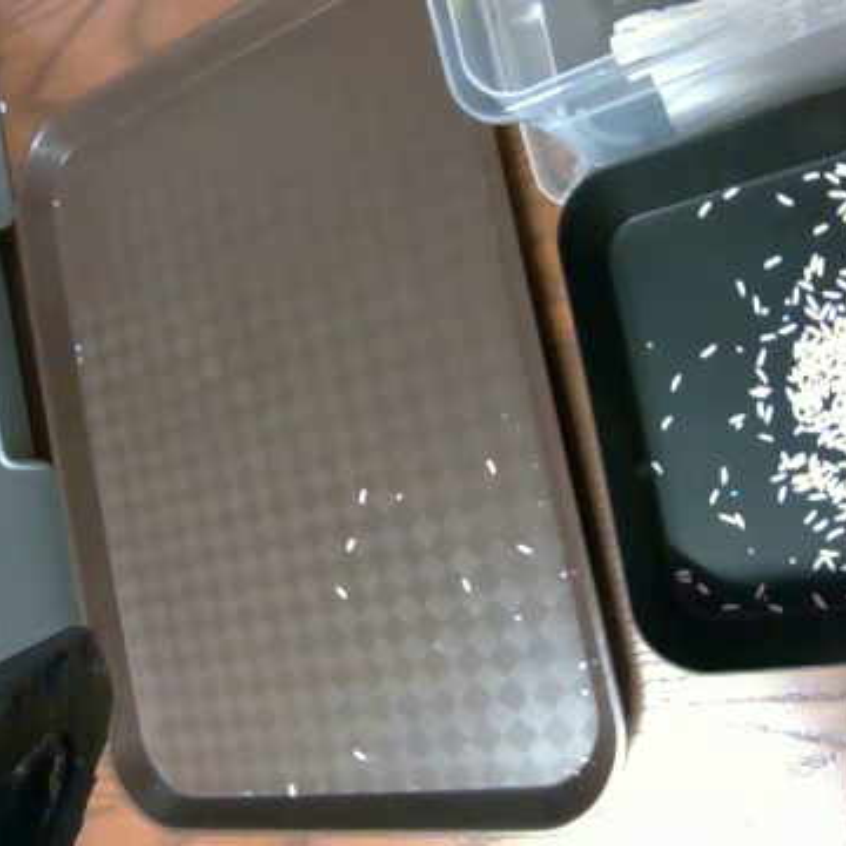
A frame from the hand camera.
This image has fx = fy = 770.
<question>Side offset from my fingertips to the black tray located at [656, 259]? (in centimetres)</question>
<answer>That's 7.3cm to the right.</answer>
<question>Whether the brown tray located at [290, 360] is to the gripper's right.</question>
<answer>nope</answer>
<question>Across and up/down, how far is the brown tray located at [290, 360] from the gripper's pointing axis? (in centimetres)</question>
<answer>It's 9.5cm to the left and 6.2cm down.</answer>
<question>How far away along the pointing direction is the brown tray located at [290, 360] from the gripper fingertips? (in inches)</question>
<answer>About 11.5in, forward only.</answer>
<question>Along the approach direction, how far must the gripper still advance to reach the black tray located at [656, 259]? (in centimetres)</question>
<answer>Close to 24.1cm.</answer>
